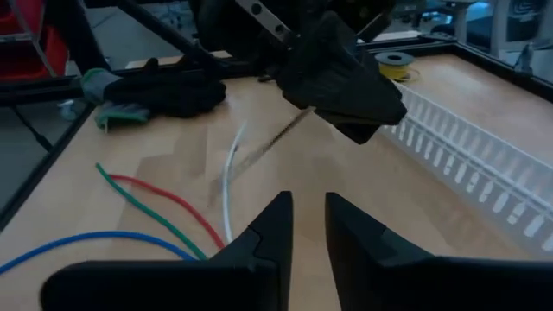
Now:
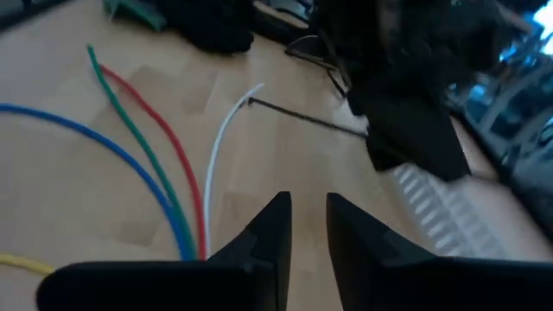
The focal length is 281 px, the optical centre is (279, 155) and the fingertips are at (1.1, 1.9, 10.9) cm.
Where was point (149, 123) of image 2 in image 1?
[165, 203]
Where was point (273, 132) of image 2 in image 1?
[272, 158]
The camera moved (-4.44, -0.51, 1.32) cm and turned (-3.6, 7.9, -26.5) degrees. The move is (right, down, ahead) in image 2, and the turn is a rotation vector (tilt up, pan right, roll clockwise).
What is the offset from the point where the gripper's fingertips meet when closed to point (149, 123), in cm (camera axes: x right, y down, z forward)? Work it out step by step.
Same point in image 1: (165, 203)
Lens distortion: small
With the camera's turn undone = (165, 203) rotated by (3.6, -7.9, 26.5) degrees = (112, 120)
Disparity in x = 112 - 149 = -37 px
Pixels from centre = 112 - 279 = -167 px
Depth = (focal length × move right - pixels from centre × move ahead) / disparity = (281 × (-4.44) - (-167) × 1.32) / (-37) = (-1247.64 - (-220.44)) / (-37) = -1027.2 / (-37) = 27.8 cm
Right of the camera = (x - centre x) × depth / focal length = (149 - 279) × 27.8 / 281 = -12.9 cm
Down from the camera = (y - centre y) × depth / focal length = (123 - 155) × 27.8 / 281 = -3.2 cm
Offset = (right, down, depth) - fingertips = (-12.9, -3.2, 27.8) - (1.1, 1.9, 10.9) = (-14.0, -5.1, 16.9) cm
If I closed now, would that point be between the fingertips? no
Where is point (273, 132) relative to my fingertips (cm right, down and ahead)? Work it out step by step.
Same point in image 1: (272, 158)
Lens distortion: small
With the camera's turn undone = (272, 158) rotated by (3.6, -7.9, 26.5) degrees = (238, 128)
Disparity in x = 238 - 273 = -35 px
Pixels from centre = 238 - 279 = -41 px
Depth = (focal length × move right - pixels from centre × move ahead) / disparity = (281 × (-4.44) - (-41) × 1.32) / (-35) = (-1247.64 - (-54.12)) / (-35) = -1193.52 / (-35) = 34.1 cm
Right of the camera = (x - centre x) × depth / focal length = (273 - 279) × 34.1 / 281 = -0.7 cm
Down from the camera = (y - centre y) × depth / focal length = (132 - 155) × 34.1 / 281 = -2.8 cm
Offset = (right, down, depth) - fingertips = (-0.7, -2.8, 34.1) - (1.1, 1.9, 10.9) = (-1.8, -4.7, 23.2) cm
If I closed now, would that point be between the fingertips? no
